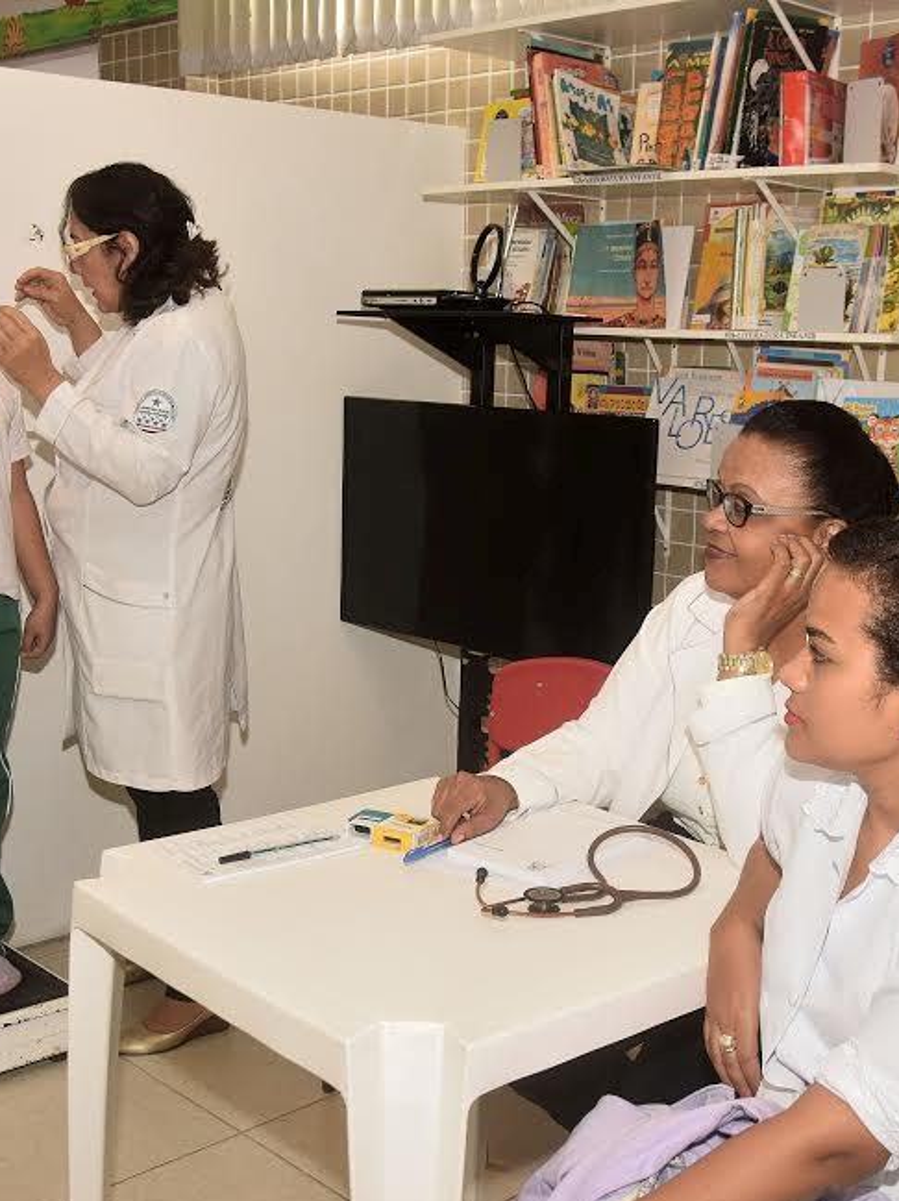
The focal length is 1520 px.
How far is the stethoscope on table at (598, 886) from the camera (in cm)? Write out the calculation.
Edge pixels: (476, 901), (695, 852)
Actual size: about 26.6 cm
Size in pixels = sqrt((695 - 476)^2 + (901 - 852)^2) = 224 px
Distance = focal length * actual size / size in pixels = 1520 * 26.6 / 224 = 180.5 cm
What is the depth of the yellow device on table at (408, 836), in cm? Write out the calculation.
Edge pixels: (373, 826), (438, 840)
Actual size: about 8.6 cm
Size in pixels = sqrt((438 - 373)^2 + (840 - 826)^2) = 66 px
Distance = focal length * actual size / size in pixels = 1520 * 8.6 / 66 = 198.1 cm
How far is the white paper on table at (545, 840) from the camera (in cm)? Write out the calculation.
Edge pixels: (434, 859), (674, 853)
Actual size: about 31.7 cm
Size in pixels = sqrt((674 - 434)^2 + (859 - 853)^2) = 240 px
Distance = focal length * actual size / size in pixels = 1520 * 31.7 / 240 = 200.8 cm
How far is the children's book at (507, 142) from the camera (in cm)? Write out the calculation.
Edge pixels: (514, 94), (513, 180)
Actual size: about 21.5 cm
Size in pixels = sqrt((514 - 513)^2 + (180 - 94)^2) = 86 px
Distance = focal length * actual size / size in pixels = 1520 * 21.5 / 86 = 380.0 cm
